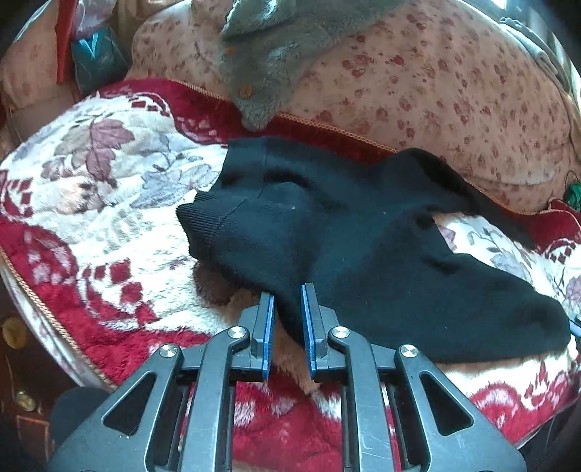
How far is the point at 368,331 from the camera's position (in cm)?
14.5

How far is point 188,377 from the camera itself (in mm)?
62

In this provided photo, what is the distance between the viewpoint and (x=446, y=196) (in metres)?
0.277

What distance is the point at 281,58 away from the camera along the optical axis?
1.043 ft

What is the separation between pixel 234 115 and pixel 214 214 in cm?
34.8

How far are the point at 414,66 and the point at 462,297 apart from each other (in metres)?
0.457

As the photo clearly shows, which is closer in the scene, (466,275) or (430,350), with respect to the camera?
(430,350)

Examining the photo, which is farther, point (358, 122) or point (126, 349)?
point (358, 122)

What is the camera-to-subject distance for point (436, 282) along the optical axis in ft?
0.594

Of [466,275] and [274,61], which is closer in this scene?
[466,275]

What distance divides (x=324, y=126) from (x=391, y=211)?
261 millimetres

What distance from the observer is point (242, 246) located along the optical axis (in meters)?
0.142

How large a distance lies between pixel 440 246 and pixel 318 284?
0.532 ft

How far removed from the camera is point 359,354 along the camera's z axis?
6.6cm

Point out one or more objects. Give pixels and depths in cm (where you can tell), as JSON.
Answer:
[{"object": "big floral cushion", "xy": [453, 91]}, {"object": "black knit pants", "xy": [362, 236], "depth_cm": 19.1}, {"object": "grey fleece garment", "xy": [276, 55], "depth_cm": 31.5}]

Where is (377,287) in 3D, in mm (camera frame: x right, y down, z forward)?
(72, 40, 167)

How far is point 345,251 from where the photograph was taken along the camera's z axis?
0.576 feet

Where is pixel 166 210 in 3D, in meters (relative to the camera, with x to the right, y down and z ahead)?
(-0.145, -0.033, 0.237)
